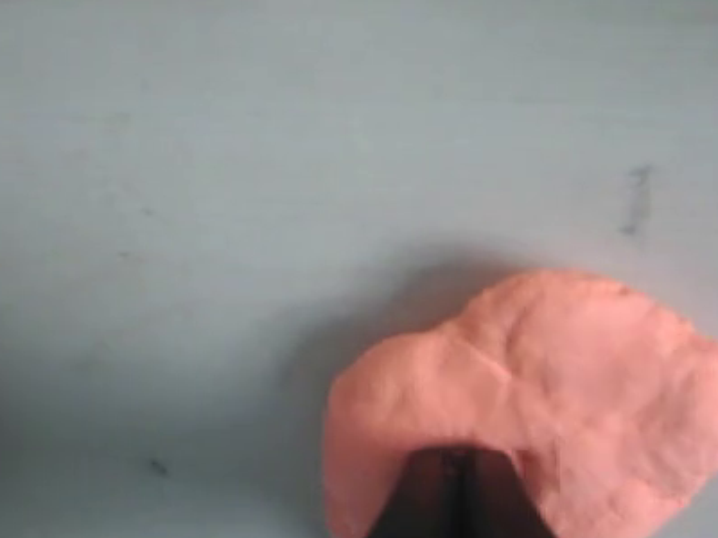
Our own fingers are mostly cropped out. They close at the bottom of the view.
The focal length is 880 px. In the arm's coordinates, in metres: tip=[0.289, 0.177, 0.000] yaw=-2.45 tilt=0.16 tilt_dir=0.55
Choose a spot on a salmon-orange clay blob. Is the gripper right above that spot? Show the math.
Salmon-orange clay blob: at (564, 370)
Where the gripper would land: (477, 457)
Gap right in the picture ≈ 0.012 m
Gap up in the picture ≈ 0.020 m
Picture right, in the arm's axes = (cos(yaw), sin(yaw)) = (cos(-2.45), sin(-2.45)) = (-0.770, -0.638)
Picture up, in the arm's axes = (-sin(yaw), cos(yaw)) = (0.638, -0.770)
Move = gap right * picture right + gap up * picture up = 0.012 * (-0.770, -0.638) + 0.020 * (0.638, -0.770) = (0.004, -0.023) m
New position = tip + move = (0.289, 0.177) + (0.004, -0.023) = (0.293, 0.154) m
Length of the move = sqrt(0.004^2 + (-0.023)^2) = 0.023 m
Lined up (within 0.02 m)? 0.023 >= 0.02, so no
